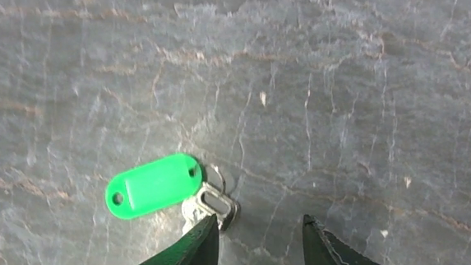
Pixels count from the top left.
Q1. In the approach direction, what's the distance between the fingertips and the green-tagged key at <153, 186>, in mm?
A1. 20 mm

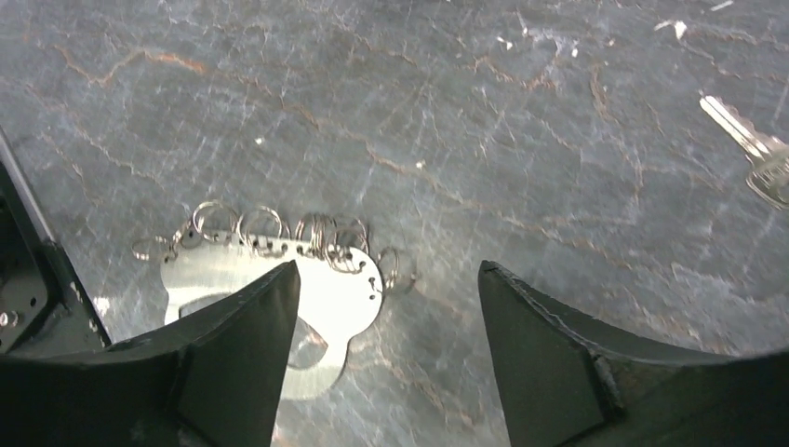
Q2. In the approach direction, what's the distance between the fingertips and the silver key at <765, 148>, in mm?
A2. 39 mm

